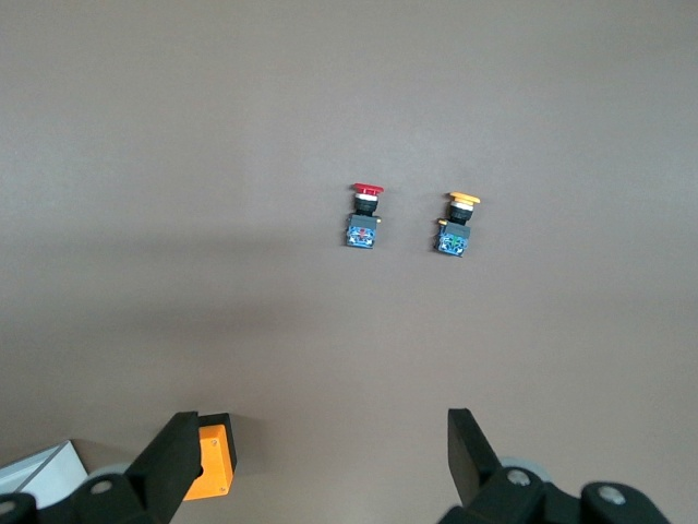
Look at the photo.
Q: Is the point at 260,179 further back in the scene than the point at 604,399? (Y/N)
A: N.
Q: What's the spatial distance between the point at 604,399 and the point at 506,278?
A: About 9.5 inches.
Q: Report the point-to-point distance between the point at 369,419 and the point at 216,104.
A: About 18.1 inches.
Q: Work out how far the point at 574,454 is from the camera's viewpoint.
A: About 24.4 inches.
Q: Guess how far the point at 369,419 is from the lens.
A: About 23.2 inches.
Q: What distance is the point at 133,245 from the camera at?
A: About 20.9 inches.
